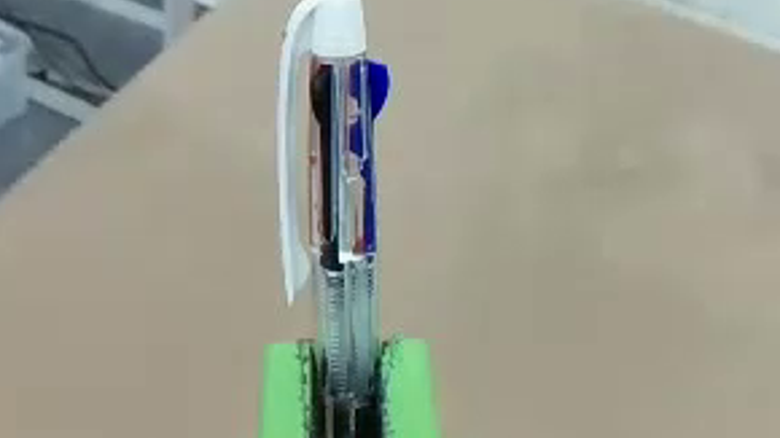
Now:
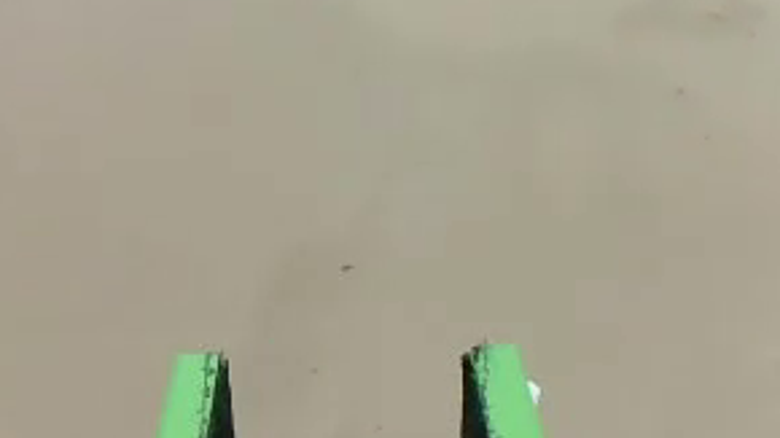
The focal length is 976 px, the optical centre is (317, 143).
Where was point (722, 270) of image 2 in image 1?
[606, 400]
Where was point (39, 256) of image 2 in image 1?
[56, 398]
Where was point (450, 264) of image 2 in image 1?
hidden
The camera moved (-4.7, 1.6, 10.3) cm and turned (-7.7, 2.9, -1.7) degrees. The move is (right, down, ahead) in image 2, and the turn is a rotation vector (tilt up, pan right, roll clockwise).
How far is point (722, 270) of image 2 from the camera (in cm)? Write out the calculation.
In image 1: (606, 400)
Lens distortion: too large to triangulate
Estimated depth: about 36.4 cm
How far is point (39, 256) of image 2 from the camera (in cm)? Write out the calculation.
In image 1: (56, 398)
Lens distortion: too large to triangulate
Estimated depth: about 32.3 cm
